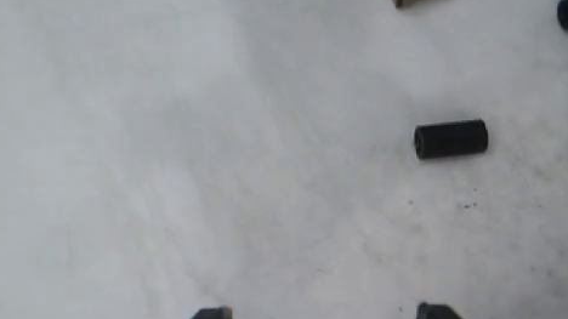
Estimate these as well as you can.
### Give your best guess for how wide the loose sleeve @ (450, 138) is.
Approx. 1.8 centimetres

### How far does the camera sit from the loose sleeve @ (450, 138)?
Approx. 30.1 centimetres

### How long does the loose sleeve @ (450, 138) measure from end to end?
Approx. 3.7 centimetres

